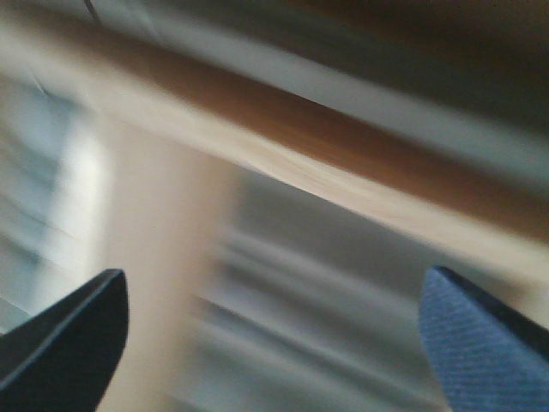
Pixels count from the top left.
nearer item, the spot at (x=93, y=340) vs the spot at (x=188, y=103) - the spot at (x=93, y=340)
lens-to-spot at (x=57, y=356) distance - 0.08 m
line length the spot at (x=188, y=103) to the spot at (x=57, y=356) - 0.21 m
